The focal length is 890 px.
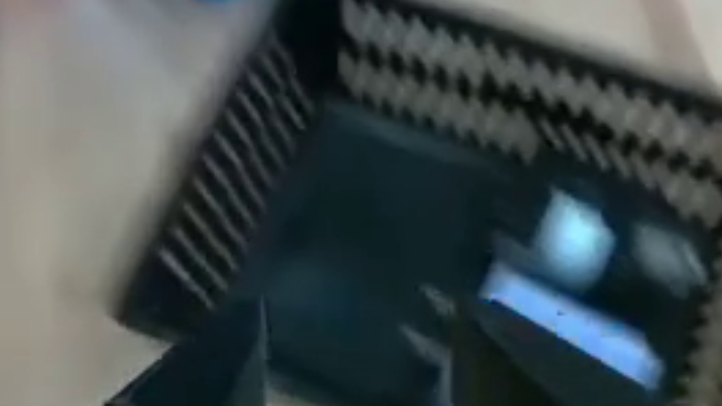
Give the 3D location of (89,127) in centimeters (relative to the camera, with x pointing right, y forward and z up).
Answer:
(-8.9, 28.6, 2.5)

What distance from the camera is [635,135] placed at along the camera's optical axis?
0.246 metres

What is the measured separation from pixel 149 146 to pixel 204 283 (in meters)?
0.062

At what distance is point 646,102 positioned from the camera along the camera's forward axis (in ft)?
0.775

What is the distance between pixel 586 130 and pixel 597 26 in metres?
0.064

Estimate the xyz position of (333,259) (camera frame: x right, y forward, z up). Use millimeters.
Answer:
(-9, 268, -17)

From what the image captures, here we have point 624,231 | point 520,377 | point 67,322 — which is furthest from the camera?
point 67,322

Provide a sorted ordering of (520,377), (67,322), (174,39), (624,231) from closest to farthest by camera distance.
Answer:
(520,377)
(624,231)
(67,322)
(174,39)

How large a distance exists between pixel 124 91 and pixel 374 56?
0.087m

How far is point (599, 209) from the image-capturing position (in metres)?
0.240

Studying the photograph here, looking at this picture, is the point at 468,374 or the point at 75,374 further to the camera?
the point at 75,374

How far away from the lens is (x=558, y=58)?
236 millimetres

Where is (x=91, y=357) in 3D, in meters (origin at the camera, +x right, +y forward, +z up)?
(-0.079, 0.258, -0.045)

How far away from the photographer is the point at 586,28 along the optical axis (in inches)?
11.84

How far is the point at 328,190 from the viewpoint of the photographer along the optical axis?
0.275 metres

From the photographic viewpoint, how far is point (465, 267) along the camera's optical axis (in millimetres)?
266

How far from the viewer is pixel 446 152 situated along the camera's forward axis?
0.279 m

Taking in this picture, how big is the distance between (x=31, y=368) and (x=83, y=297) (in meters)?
0.025

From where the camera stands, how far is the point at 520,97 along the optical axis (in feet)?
0.826

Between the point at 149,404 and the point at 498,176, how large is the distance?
8.33 inches

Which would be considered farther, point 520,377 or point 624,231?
point 624,231

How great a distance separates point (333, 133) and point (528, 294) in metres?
0.082

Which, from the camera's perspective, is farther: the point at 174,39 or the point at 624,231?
the point at 174,39
